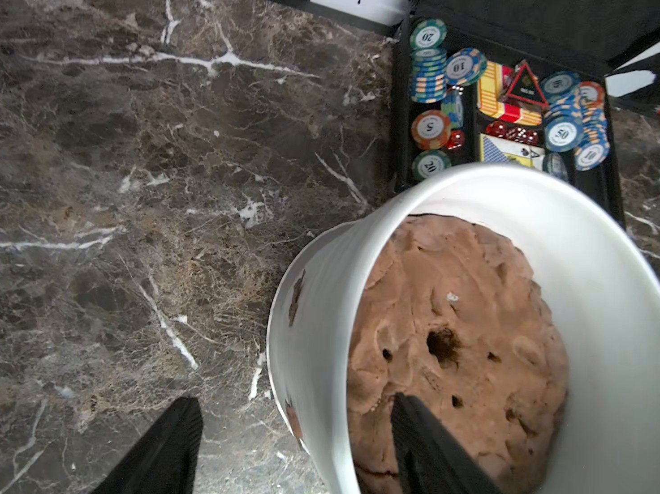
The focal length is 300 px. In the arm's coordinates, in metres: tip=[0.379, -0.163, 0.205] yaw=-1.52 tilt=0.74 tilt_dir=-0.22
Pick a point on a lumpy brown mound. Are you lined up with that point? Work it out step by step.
Lumpy brown mound: pixel (456, 337)
Spot straight below the gripper: (247, 348)
Error right in the image ≈ 0.120 m
Error up in the image ≈ 0.014 m
Image right, in the arm's axes = (cos(yaw), sin(yaw)) = (cos(-1.52), sin(-1.52)) = (0.051, -0.999)
Image up, in the arm's axes = (-sin(yaw), cos(yaw)) = (0.999, 0.051)
Move = error right · image right + error up · image up = 0.120 · (0.051, -0.999) + 0.014 · (0.999, 0.051) = (0.020, -0.119) m
Target = tip + move = (0.379, -0.163) + (0.020, -0.119) = (0.399, -0.282) m
Distance to move = √(0.020² + (-0.119)²) = 0.121 m
Lined up (within 0.02 m)? 0.121 ≥ 0.02, so no
